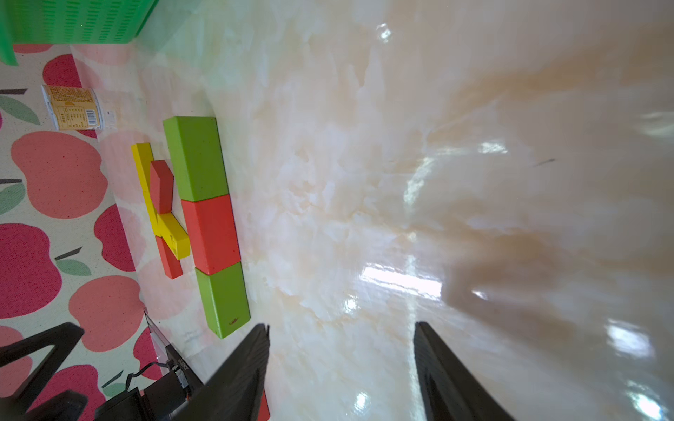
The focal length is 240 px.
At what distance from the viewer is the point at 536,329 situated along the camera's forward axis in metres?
0.09

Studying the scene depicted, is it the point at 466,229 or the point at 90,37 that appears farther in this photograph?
the point at 90,37

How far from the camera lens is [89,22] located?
0.20m

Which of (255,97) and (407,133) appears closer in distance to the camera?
(407,133)

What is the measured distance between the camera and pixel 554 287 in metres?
0.08

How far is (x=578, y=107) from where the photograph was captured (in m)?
0.07

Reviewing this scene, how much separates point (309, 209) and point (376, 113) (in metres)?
0.07

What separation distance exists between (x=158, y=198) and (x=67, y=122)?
12.89 inches

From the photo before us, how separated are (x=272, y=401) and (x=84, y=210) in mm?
657

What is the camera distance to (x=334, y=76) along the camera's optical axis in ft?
0.39

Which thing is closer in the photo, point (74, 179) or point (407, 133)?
point (407, 133)

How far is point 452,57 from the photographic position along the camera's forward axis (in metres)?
0.09

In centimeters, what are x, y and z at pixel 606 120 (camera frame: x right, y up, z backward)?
(7.7, 2.2, -6.8)

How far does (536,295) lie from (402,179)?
0.211ft

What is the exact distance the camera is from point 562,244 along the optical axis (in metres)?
0.08

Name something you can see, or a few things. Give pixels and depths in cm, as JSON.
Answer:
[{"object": "column", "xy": [208, 225], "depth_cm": 19.5}]

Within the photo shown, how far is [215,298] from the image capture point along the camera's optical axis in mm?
206

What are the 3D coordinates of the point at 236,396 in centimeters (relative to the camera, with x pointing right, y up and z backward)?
(-3.1, -5.4, -7.1)
